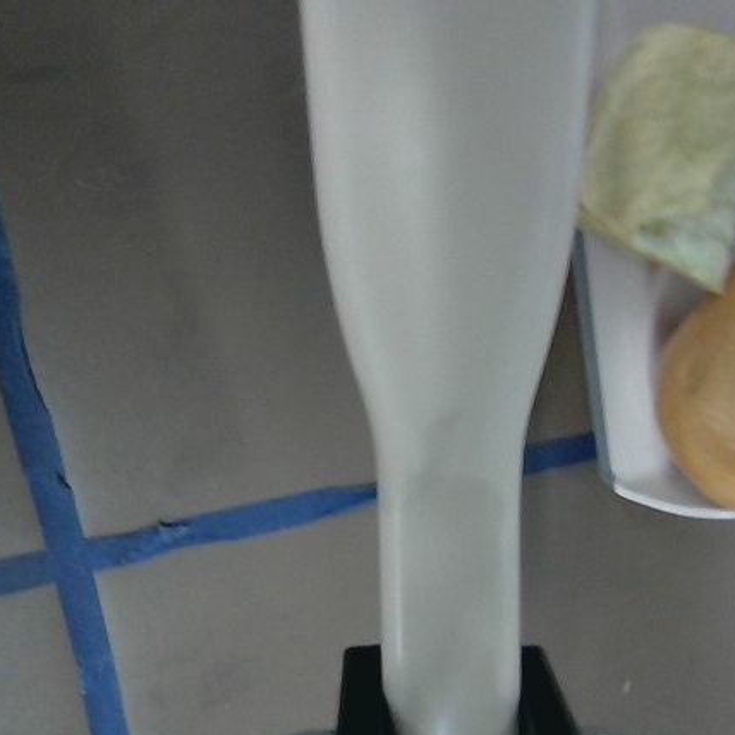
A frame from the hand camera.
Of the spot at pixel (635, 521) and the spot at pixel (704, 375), the spot at pixel (704, 375) is higher.
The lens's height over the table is 21.3 centimetres.
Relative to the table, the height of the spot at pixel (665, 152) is 3.7 centimetres.
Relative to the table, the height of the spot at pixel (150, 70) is 0.0 centimetres.
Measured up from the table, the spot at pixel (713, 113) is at 4.0 centimetres.
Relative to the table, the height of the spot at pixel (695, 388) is 3.1 centimetres.
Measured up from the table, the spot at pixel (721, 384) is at 3.6 centimetres.
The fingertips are 8.4 centimetres off the table.
